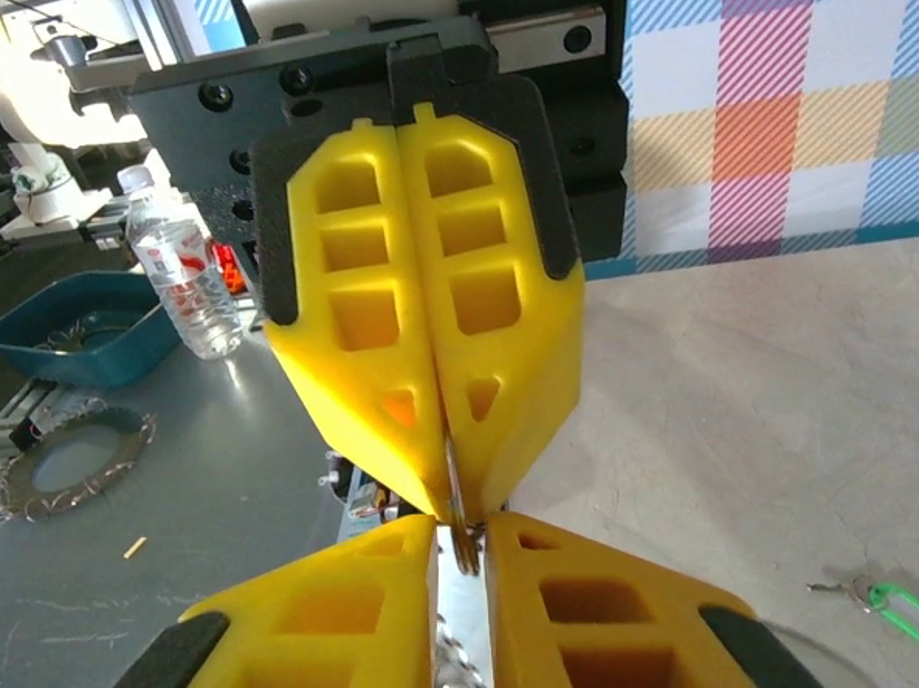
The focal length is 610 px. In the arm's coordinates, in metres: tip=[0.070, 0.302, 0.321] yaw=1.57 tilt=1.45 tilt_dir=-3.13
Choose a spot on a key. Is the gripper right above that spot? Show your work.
Key: at (907, 614)
Where the gripper would land: (459, 547)
Error right in the image ≈ 0.226 m
Error up in the image ≈ 0.145 m (measured in the arm's xy plane; from this camera angle, the point appears below the landing spot)
Image right, in the arm's axes = (cos(yaw), sin(yaw)) = (cos(1.57), sin(1.57)) = (0.001, 1.000)
Image up, in the arm's axes = (-sin(yaw), cos(yaw)) = (-1.000, 0.001)
Move = error right × image right + error up × image up = 0.226 × (0.001, 1.000) + 0.145 × (-1.000, 0.001) = (-0.145, 0.226) m
Target = tip + move = (0.070, 0.302) + (-0.145, 0.226) = (-0.075, 0.528) m
Distance to move = √((-0.145)² + 0.226²) = 0.269 m
Lined up (within 0.02 m)? 0.269 ≥ 0.02, so no
